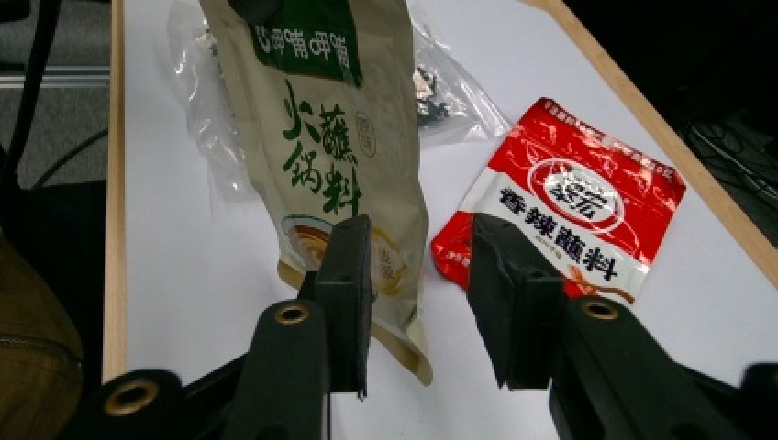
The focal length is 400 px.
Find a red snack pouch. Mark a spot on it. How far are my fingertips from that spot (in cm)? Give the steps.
Where the fingertips would meet: pixel (419, 243), depth: about 11.2 cm
Red snack pouch: pixel (582, 191), depth: about 35.2 cm
Ahead = object depth - fingertip depth = 35.2 - 11.2 = 24.0 cm
Right of the fingertips: about 16.3 cm
Down from the fingertips: about -3.2 cm
Straight-line distance = sqrt(ahead^2 + right^2 + down^2) = sqrt(24.0^2 + 16.3^2 + (-3.2)^2) = 29.2 cm
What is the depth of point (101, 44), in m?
1.231
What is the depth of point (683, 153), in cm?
46.8
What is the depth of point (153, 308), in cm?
24.0
